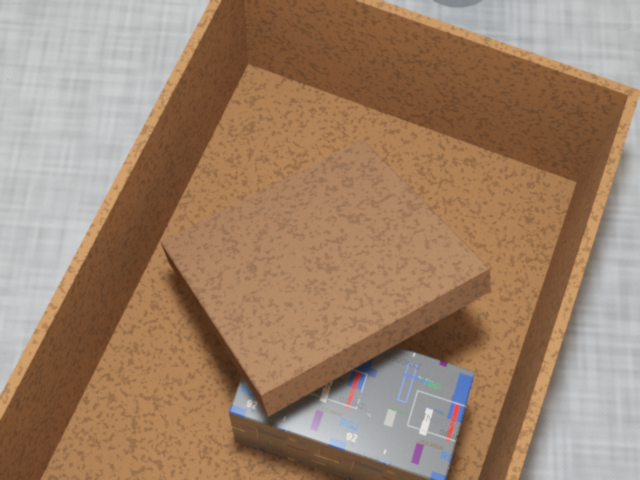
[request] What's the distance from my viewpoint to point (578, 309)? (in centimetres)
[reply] 68 centimeters
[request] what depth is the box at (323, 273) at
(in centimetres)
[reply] 57 centimeters
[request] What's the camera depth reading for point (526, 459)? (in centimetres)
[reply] 64 centimeters
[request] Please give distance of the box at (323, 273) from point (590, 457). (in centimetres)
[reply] 22 centimeters
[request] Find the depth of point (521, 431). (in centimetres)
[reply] 53 centimeters
